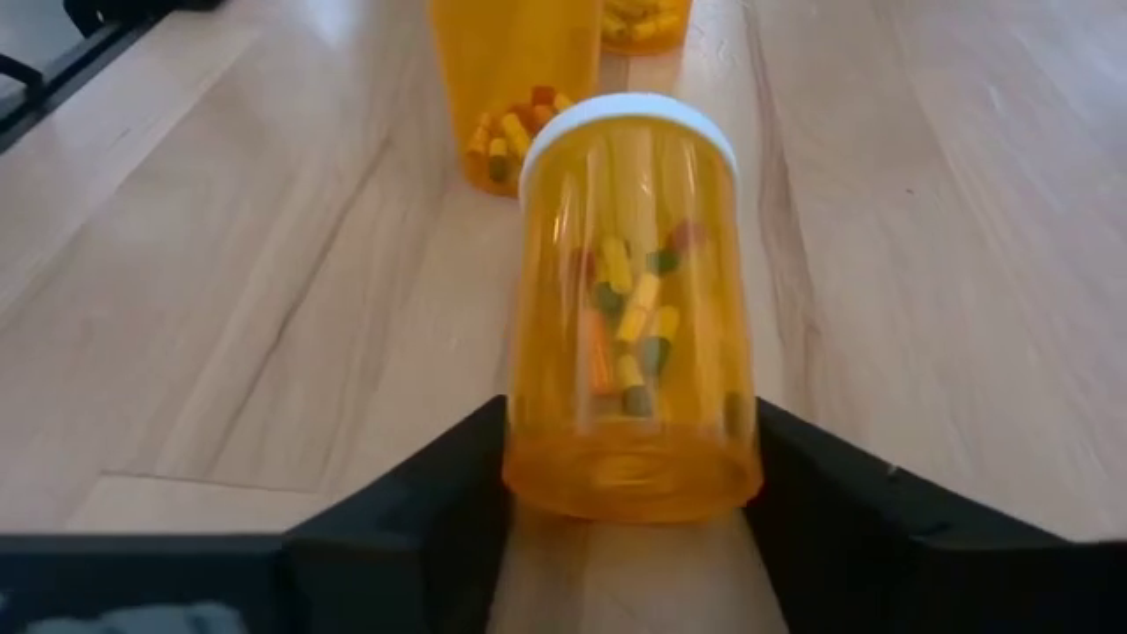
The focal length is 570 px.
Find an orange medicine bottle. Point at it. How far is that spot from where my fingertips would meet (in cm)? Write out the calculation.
Where the fingertips would meet: pixel (622, 416), depth ≈ 10.9 cm
Orange medicine bottle: pixel (631, 397), depth ≈ 7.9 cm
Ahead = object depth - fingertip depth = 7.9 - 10.9 = -3.0 cm
Right of the fingertips ≈ -0.2 cm
Down from the fingertips ≈ -0.8 cm
Distance = √(ahead² + right² + down²) = √((-3.0)² + (-0.2)² + (-0.8)²) = 3.1 cm
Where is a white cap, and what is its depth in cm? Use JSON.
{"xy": [624, 104], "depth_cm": 10.4}
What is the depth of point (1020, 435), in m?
0.113
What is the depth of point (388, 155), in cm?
16.6
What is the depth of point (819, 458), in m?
0.077
